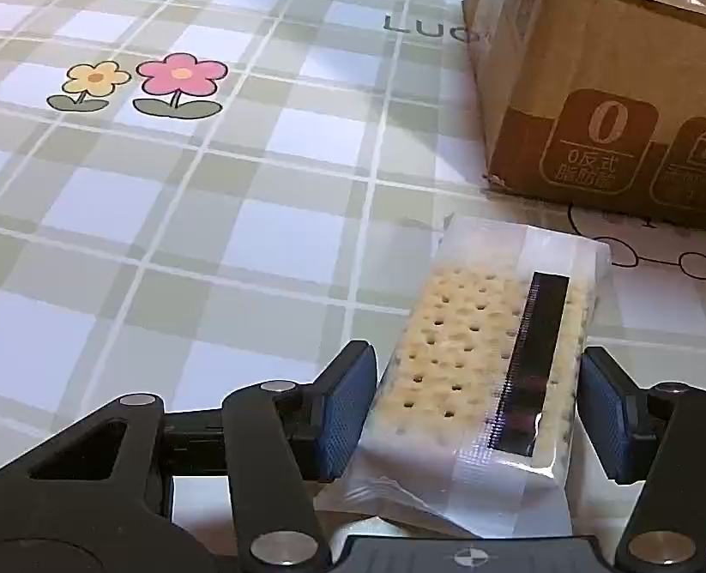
### Estimate the camera's range to pixel (x=239, y=95).
260 millimetres

### Does pixel (x=46, y=335) or pixel (x=250, y=268) sit farther from the camera?
pixel (x=250, y=268)

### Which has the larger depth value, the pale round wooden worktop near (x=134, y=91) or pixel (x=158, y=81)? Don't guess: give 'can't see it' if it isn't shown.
can't see it

